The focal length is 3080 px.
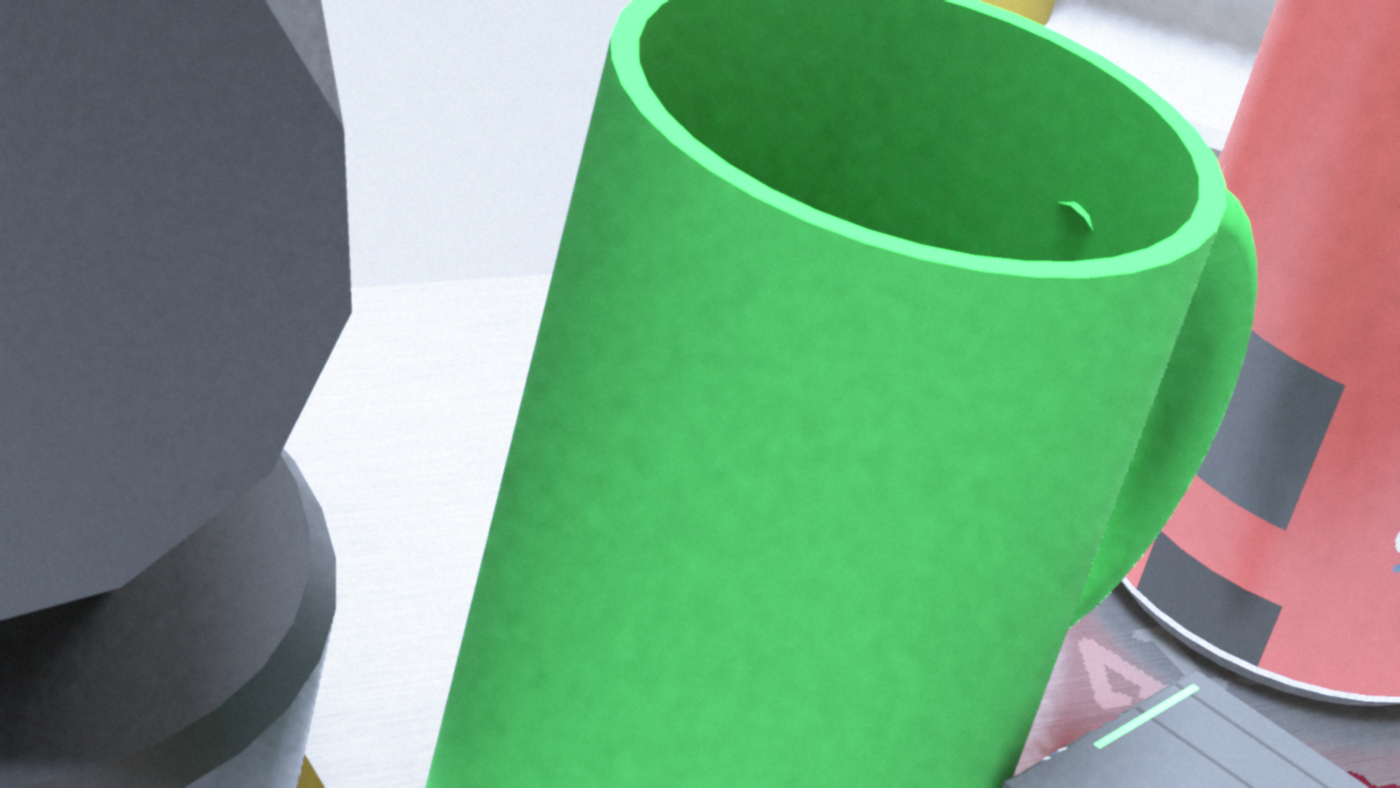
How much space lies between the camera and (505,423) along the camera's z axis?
1.535 ft

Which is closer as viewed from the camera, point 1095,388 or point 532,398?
point 1095,388

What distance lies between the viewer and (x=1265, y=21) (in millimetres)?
1960

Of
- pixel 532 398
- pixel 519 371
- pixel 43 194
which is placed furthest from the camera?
pixel 519 371

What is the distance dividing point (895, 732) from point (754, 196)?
68 millimetres

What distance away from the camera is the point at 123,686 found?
1.110ft

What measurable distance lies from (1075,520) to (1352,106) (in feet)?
0.341

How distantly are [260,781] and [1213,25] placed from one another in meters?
1.650

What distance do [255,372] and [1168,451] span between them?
147 millimetres

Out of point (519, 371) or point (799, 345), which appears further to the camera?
point (519, 371)

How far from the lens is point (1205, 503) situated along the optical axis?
0.448m

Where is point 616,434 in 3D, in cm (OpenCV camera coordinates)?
(-0.9, 0.4, 33.3)

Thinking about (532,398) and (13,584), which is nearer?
(13,584)

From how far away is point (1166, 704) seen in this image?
1.244 ft

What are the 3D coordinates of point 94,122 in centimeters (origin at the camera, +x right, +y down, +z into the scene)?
(-5.6, -2.5, 28.2)

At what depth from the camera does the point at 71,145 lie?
28.3cm

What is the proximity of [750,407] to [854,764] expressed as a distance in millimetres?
47

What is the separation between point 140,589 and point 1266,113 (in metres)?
0.174

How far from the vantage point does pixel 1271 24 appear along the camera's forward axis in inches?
17.18

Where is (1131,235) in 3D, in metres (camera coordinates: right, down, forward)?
(0.050, -0.018, 0.359)

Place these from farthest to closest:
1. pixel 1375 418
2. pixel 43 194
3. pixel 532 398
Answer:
1. pixel 1375 418
2. pixel 532 398
3. pixel 43 194

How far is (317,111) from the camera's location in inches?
11.25

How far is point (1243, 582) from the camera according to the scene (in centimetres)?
44.7
